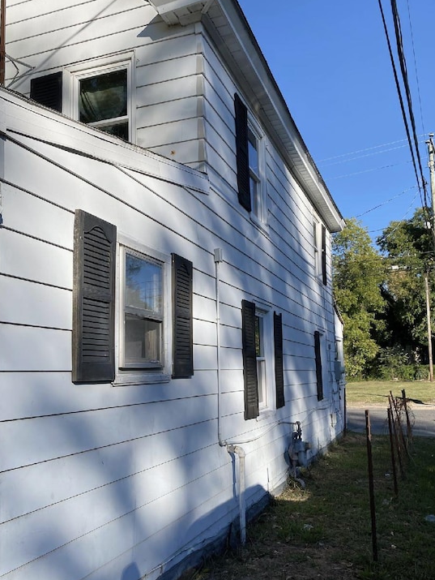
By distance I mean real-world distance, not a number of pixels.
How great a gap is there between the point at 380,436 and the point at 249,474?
8.15 m

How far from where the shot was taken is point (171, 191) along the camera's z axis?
451 cm

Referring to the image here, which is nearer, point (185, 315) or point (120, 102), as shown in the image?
point (185, 315)

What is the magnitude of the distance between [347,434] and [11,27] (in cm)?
1145

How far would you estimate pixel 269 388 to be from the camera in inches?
279

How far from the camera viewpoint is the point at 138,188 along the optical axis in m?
3.97

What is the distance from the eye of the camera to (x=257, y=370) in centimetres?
672

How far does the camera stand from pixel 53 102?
19.7ft

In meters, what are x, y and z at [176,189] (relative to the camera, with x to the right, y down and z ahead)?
(-0.36, -0.87, 4.60)

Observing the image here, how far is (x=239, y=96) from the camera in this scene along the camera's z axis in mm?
6636

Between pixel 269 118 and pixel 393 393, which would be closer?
pixel 269 118

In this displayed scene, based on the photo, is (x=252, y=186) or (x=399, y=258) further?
(x=399, y=258)

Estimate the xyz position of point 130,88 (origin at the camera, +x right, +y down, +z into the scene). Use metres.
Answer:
(-0.93, -2.15, 5.70)

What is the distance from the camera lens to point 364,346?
32.1 m

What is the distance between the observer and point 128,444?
351 centimetres

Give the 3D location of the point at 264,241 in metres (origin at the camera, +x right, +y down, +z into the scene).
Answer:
(0.66, -0.68, 7.39)

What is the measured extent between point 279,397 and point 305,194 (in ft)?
16.7

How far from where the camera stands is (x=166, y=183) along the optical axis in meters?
4.43

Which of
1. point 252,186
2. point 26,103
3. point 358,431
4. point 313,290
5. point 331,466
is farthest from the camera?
point 358,431

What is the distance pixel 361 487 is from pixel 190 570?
3.87m

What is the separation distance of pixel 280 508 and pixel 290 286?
3.74m

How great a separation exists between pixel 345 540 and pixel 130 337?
3153 millimetres

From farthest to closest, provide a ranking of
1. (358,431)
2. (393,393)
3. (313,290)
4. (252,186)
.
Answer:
(393,393)
(358,431)
(313,290)
(252,186)
